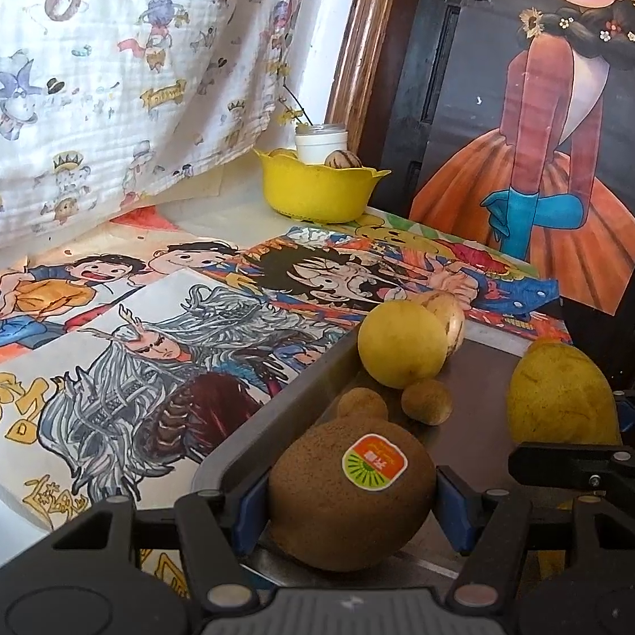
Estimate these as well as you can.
Check this for me: is the brown kiwi at (350,494) wider than 3 centimetres? (Y/N)
Y

Would a robot that picked up the brown kiwi at (350,494) and carried it to the white jar at (321,144) need to move it farther from the camera or closer to the camera?
Farther

Considering only the image's vertical axis, to reach the white jar at (321,144), which way does the brown kiwi at (350,494) need to move?
Up

Against the yellow bowl at (318,192), is the brown kiwi at (350,494) farther from or nearer to the camera? Reply farther or closer.
Closer

Is the yellow bowl at (318,192) down or up from the brown kiwi at (350,494) as it appears in the image?
Up

